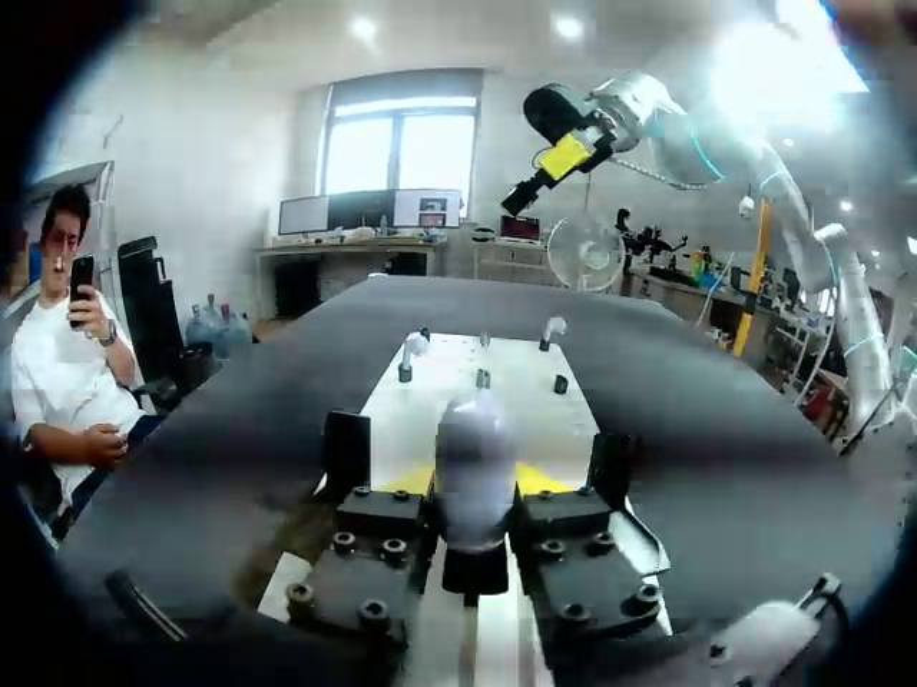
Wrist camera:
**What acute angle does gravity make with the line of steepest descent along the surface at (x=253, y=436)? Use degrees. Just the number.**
90

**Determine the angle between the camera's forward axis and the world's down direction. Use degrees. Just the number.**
68

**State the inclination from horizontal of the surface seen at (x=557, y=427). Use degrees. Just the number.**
1

